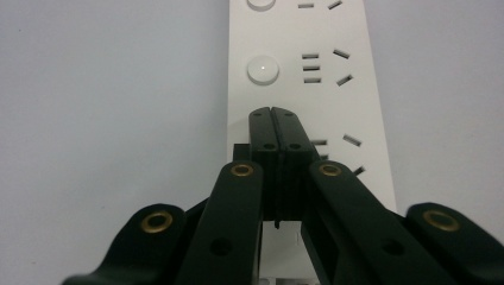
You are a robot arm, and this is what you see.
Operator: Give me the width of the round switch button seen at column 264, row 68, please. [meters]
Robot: 0.015 m.
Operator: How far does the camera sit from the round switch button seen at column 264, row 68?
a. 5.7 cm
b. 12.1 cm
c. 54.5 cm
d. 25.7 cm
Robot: b.
